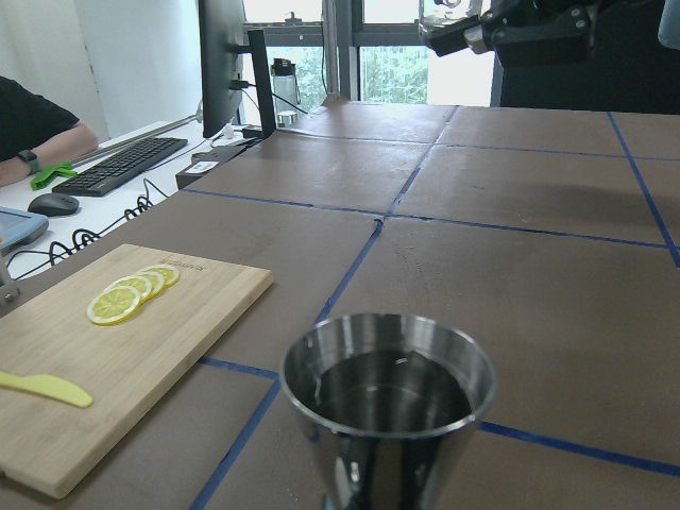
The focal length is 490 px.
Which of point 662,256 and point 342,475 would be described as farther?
point 662,256

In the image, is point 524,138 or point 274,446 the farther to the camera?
point 524,138

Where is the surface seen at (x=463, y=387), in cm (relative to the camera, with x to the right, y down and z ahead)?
(5.0, 5.3, 20.2)

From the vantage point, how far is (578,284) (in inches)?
23.65

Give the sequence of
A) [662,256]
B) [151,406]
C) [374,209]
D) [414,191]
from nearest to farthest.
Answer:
1. [151,406]
2. [662,256]
3. [374,209]
4. [414,191]

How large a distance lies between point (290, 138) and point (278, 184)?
304 millimetres

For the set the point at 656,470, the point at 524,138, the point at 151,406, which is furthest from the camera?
the point at 524,138

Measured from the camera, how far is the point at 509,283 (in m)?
0.609

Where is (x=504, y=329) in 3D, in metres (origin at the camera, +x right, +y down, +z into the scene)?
(0.175, 0.077, 0.528)

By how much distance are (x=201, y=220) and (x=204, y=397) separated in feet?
1.333

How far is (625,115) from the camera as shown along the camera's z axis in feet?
4.208

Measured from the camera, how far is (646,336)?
510 millimetres

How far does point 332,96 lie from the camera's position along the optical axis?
4.989 ft

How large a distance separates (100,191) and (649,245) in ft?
3.694

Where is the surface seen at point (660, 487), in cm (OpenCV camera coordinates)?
(23.5, 16.9, 36.0)

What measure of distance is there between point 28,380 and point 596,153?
3.438 ft

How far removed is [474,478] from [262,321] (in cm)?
27.9

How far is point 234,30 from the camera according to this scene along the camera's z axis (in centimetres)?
121.6

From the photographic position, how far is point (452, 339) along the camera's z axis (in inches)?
8.25

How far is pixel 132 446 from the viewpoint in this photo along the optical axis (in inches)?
16.10

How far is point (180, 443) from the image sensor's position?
41.1 cm

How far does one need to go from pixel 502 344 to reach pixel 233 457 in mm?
284

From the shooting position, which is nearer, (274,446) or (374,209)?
(274,446)
